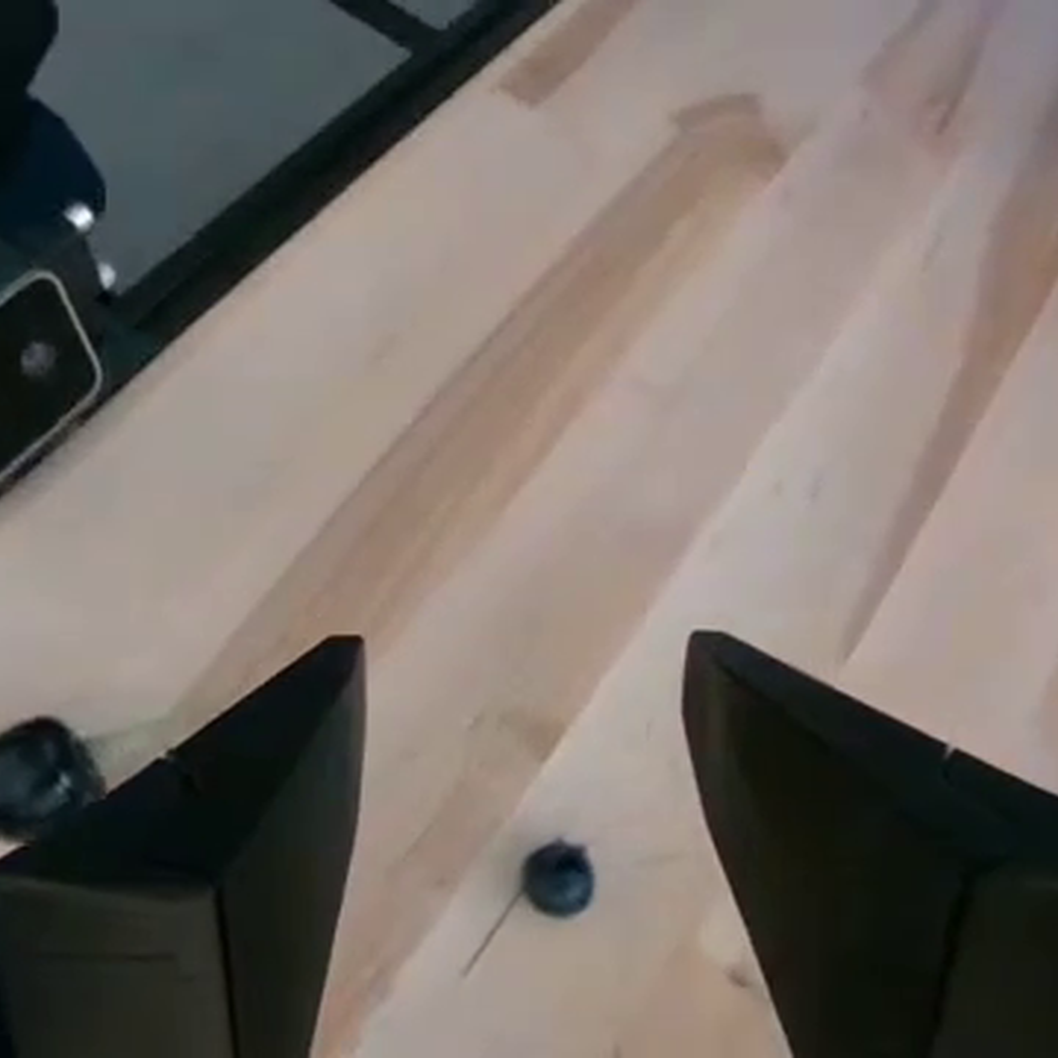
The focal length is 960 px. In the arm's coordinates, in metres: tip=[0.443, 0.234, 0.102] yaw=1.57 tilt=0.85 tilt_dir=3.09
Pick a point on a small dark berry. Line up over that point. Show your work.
Small dark berry: pixel (553, 877)
Where the gripper would land: (476, 849)
Gap right in the image ≈ 0.016 m
Gap up in the image ≈ -0.006 m
Image right, in the arm's axes = (cos(yaw), sin(yaw)) = (cos(1.57), sin(1.57)) = (0.001, 1.000)
Image up, in the arm's axes = (-sin(yaw), cos(yaw)) = (-1.000, 0.001)
Move = gap right × image right + gap up × image up = 0.016 × (0.001, 1.000) + (-0.006) × (-1.000, 0.001) = (0.006, 0.016) m
New position = tip + move = (0.443, 0.234) + (0.006, 0.016) = (0.449, 0.250) m
Distance to move = √(0.006² + 0.016²) = 0.017 m
Already lined up (within 0.02 m)? 0.017 < 0.02, so yes
